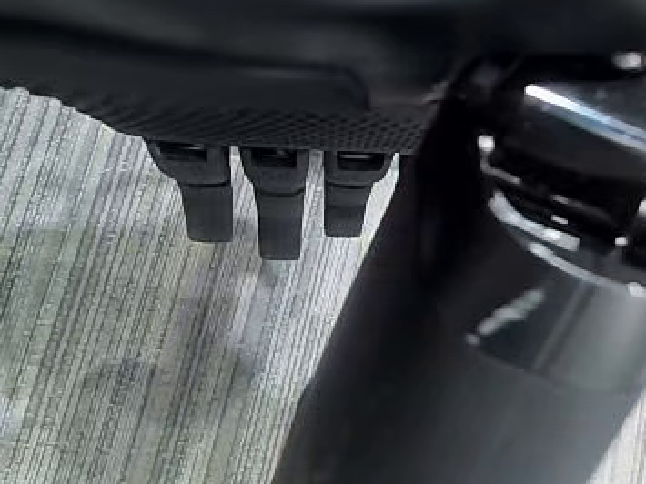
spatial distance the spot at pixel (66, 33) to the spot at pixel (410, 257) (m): 0.043
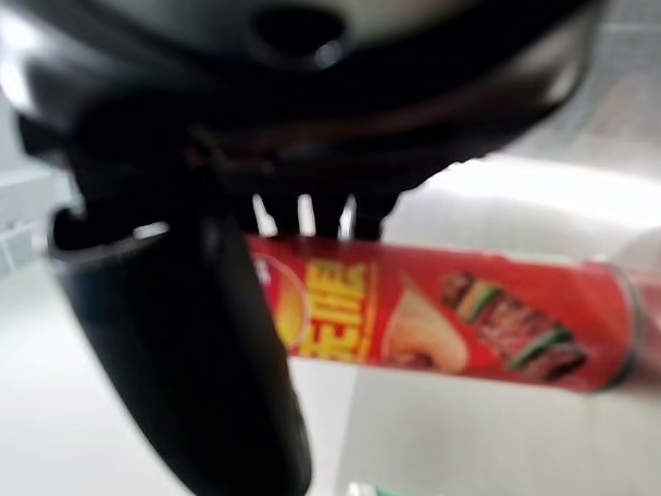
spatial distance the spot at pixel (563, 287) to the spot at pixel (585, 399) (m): 0.115
